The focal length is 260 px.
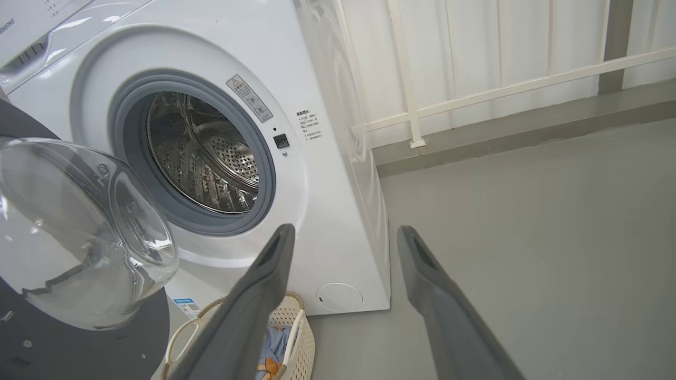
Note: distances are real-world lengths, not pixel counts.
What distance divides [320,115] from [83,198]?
326 millimetres

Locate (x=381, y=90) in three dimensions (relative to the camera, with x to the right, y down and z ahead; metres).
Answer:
(0.195, -0.420, 1.115)

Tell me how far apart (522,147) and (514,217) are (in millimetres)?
448

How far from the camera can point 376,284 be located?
0.53m

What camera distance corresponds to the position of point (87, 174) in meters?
0.34

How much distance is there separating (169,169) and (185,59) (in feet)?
0.97

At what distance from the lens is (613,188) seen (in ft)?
2.22

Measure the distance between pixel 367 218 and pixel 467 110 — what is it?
37.41 inches

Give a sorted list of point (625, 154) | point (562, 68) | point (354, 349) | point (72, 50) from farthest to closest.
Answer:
point (562, 68) > point (625, 154) > point (354, 349) > point (72, 50)

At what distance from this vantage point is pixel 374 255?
1.641 ft

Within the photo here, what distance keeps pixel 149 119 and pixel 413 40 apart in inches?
37.44

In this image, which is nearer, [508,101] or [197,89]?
[197,89]

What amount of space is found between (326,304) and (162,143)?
20.13 inches

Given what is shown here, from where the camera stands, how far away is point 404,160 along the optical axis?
1108 mm

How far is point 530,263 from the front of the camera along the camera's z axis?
1.894 feet

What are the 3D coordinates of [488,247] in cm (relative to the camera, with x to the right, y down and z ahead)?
(38.8, 15.0, 65.8)

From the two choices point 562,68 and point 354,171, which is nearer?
point 354,171

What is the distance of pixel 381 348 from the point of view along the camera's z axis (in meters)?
0.53

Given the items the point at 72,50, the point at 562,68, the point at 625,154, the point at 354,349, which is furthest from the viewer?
the point at 562,68

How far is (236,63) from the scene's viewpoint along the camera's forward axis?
372mm

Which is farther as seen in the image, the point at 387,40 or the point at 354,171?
the point at 387,40

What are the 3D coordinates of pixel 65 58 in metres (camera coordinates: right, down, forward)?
(-0.444, -0.213, 0.403)

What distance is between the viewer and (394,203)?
96.4cm
